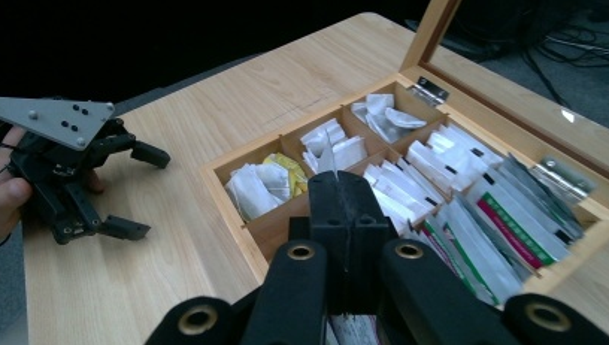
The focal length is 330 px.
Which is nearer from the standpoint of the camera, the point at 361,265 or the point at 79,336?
the point at 361,265

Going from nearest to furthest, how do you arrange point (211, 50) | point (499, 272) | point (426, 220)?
1. point (499, 272)
2. point (426, 220)
3. point (211, 50)

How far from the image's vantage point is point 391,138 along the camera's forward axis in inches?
11.90

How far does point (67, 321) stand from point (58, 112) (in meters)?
0.18

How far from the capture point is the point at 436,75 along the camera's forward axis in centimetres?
31.5

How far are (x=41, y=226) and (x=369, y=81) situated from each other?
17.30 inches

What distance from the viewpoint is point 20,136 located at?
27.5 cm

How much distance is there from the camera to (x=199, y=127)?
1.430ft

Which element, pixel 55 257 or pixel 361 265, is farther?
pixel 55 257

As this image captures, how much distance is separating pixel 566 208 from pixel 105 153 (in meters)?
0.40

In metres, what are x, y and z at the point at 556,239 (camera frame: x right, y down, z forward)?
(0.156, 0.042, 0.197)

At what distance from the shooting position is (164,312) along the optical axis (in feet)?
0.92

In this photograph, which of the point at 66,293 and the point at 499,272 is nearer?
the point at 499,272

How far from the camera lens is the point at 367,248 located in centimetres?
8.1

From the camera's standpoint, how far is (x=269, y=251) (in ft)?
0.91

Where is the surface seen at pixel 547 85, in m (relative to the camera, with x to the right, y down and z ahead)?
(1.072, -0.383, 1.411)

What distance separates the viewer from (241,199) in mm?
276

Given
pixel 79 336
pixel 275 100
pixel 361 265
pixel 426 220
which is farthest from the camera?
pixel 275 100

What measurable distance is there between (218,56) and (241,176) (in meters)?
0.65

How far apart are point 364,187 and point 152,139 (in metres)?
0.39

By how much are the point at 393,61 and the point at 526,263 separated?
36.0 centimetres

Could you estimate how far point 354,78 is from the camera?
1.542 ft

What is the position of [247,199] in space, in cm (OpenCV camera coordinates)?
(-4.8, 2.2, 27.1)
